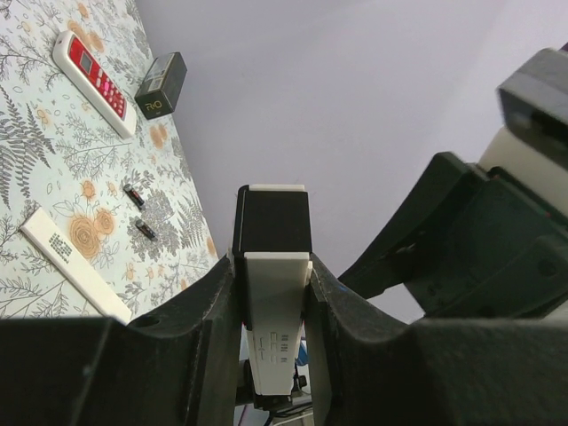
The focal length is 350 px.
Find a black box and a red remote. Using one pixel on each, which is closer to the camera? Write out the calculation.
Black box: at (161, 84), depth ≈ 54.4 cm
Red remote: at (93, 80), depth ≈ 40.4 cm
Comparison: 40.4 < 54.4
Answer: red remote
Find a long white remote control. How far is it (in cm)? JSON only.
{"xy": [275, 293], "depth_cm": 11.1}
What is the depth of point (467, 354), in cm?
3.2
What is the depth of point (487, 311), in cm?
16.0
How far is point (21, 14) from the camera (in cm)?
33.9
